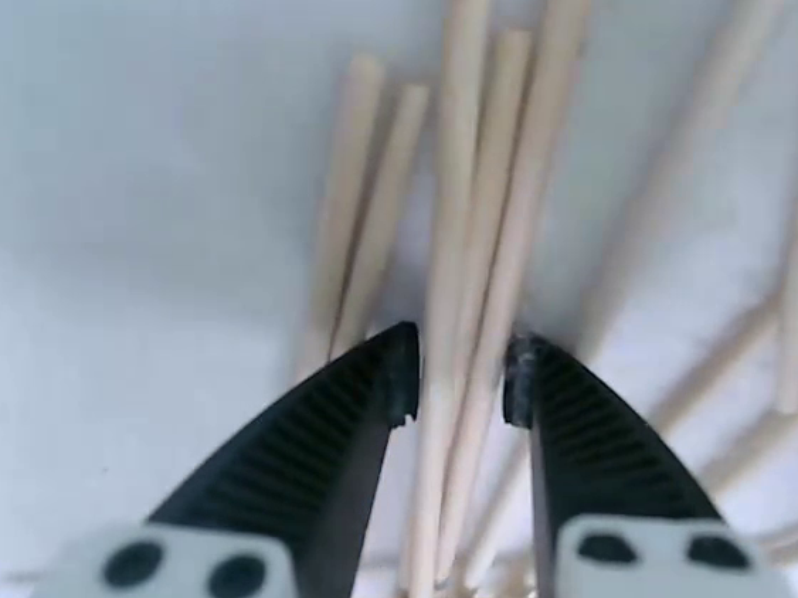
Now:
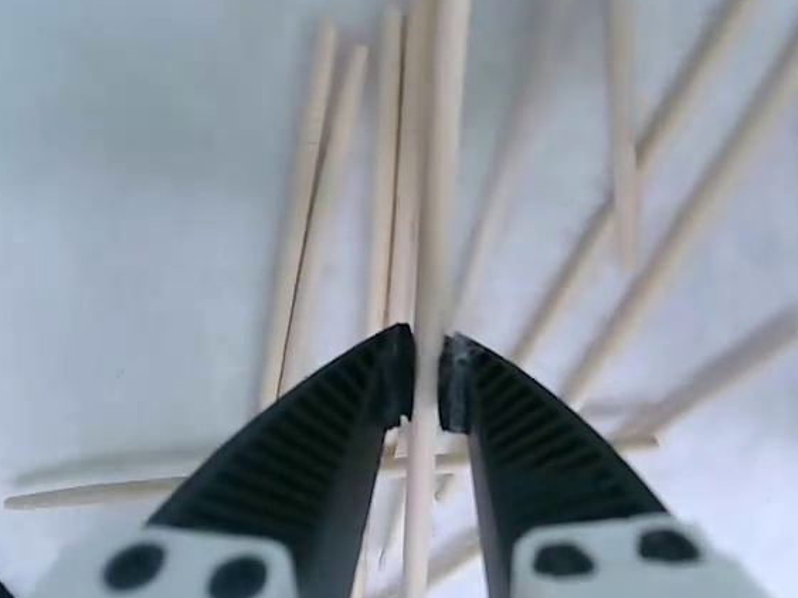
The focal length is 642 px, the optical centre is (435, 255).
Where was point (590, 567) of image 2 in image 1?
on the gripper
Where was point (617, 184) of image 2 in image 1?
[789, 281]
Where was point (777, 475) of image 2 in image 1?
out of view
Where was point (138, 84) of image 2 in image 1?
[92, 131]
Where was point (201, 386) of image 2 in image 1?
hidden
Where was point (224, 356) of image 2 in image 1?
hidden
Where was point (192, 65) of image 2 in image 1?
[167, 107]
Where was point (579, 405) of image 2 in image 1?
hidden
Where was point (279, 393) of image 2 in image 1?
hidden
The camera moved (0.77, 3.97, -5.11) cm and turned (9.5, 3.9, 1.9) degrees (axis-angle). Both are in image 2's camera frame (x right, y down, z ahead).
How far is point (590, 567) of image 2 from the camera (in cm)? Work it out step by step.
In image 1: it moves with the camera, so can't triangulate
Depth ~ 7.4 cm
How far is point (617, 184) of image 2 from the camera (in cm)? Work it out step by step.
In image 1: (789, 281)
Lens distortion: small
Without the rotation = (789, 281) rotated by (-9.5, -3.9, -1.9) degrees = (742, 376)
Shift in y = 376 - 184 = 192 px
Pixels from centre = 376 - 255 = 121 px
Depth = (focal length * move down - pixels from centre * move ahead) / shift = (642 * 3.97 - 121 * (-5.11)) / 192 = (2548.74 - (-618.31)) / 192 = 3167.05 / 192 = 16.5 cm
